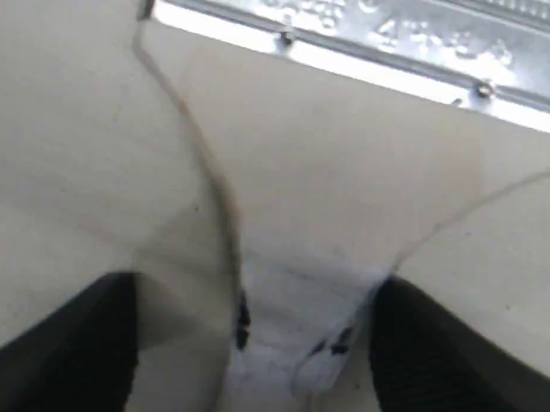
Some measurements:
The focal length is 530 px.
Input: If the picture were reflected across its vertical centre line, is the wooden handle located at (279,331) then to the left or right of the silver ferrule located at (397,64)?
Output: right
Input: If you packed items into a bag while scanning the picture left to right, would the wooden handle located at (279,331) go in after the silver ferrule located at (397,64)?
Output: no
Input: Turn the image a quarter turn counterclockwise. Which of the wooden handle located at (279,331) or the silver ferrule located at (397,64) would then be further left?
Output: the silver ferrule
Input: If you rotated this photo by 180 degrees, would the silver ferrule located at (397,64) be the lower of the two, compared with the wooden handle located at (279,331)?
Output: yes
